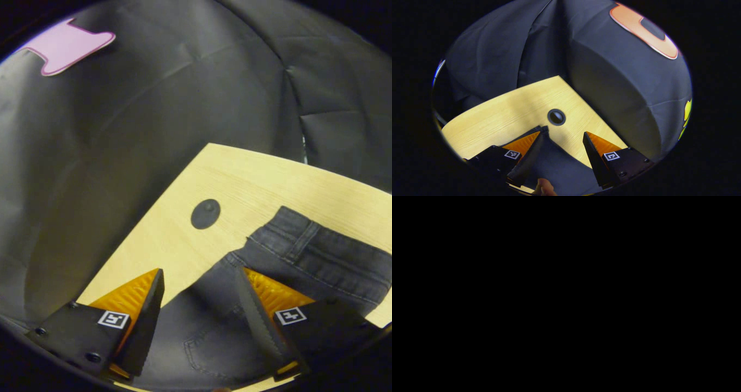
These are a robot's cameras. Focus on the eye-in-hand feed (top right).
**Question:** Judging from the image, how far is the point at (573, 105) from the table near (501, 117), in inches? Roughly is fine.
**Answer:** 9 inches

**Question:** Judging from the image, how far is the jeans near (555, 162) from the point at (543, 43), in inches? Roughly is fine.
**Answer:** 20 inches

**Question:** Judging from the image, how far is the point at (602, 131) from the point at (530, 86), in inches? Roughly is fine.
**Answer:** 13 inches

